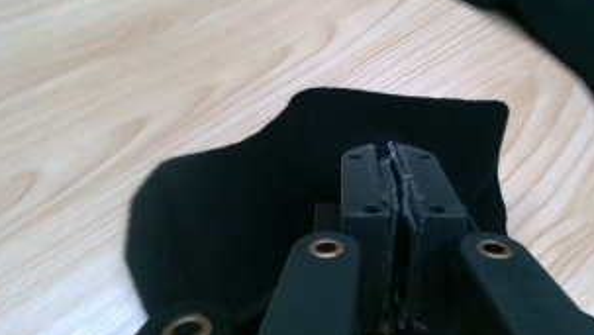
Point column 53, row 159 has a depth from the camera of 20 cm.
The estimated distance from point column 469, row 20 to point column 534, row 151 is 10 cm.
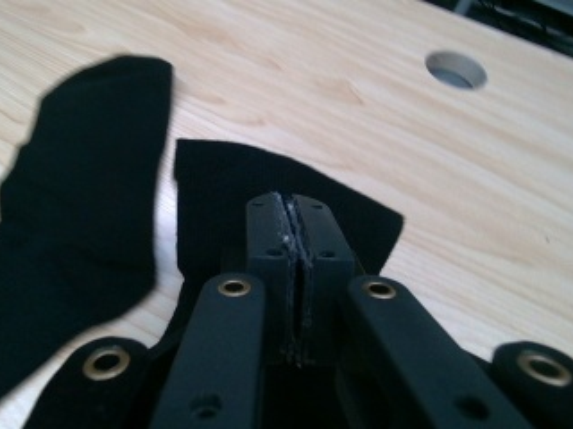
Point column 504, row 229 has a depth from the camera of 24 cm.
The estimated distance from point column 61, row 220 to point column 339, row 100 is 20 cm.
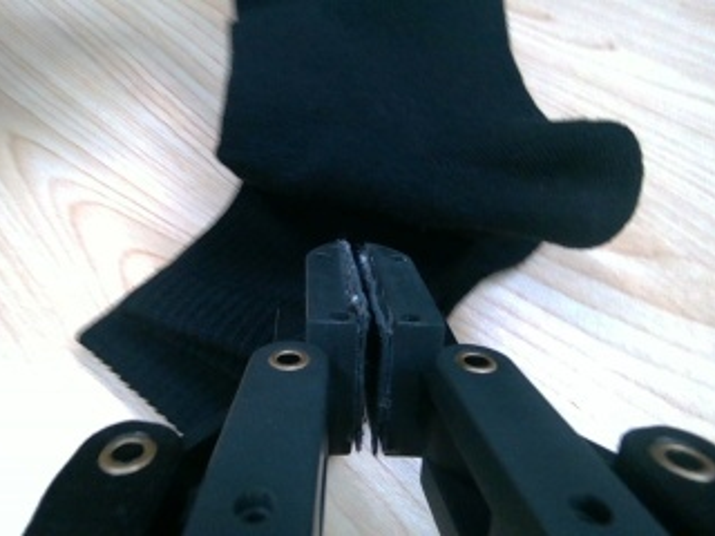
Point column 3, row 445 has a depth from the camera of 12 cm.
The estimated distance from point column 128, row 130 to point column 175, row 166 is 3 cm.
